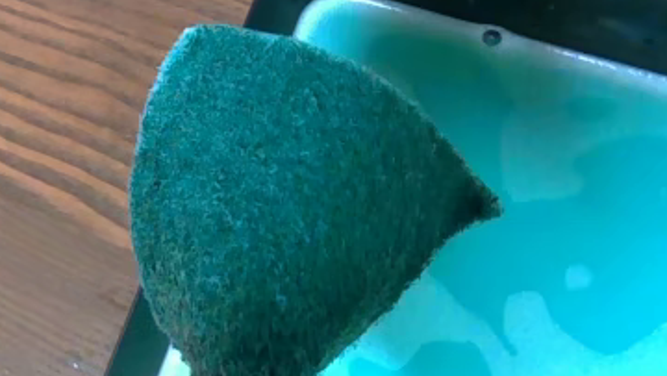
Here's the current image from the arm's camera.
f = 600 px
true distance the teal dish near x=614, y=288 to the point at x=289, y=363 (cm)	17.1
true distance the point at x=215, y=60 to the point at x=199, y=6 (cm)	17.3
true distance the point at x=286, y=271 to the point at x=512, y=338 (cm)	15.7
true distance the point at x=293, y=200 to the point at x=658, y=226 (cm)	17.8
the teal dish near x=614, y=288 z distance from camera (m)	0.211
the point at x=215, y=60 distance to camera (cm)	8.3
